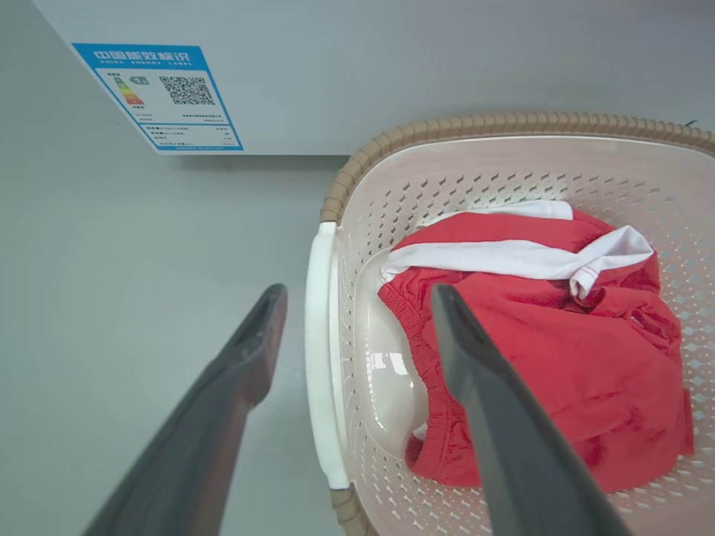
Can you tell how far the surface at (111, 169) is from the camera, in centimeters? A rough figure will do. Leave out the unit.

36

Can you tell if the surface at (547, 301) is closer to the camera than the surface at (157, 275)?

yes

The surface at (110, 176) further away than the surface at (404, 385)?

yes

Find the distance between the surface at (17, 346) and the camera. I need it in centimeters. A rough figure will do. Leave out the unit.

30

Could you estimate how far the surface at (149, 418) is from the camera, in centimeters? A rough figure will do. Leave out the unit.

29

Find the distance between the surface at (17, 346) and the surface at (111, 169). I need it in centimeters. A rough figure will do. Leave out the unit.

18

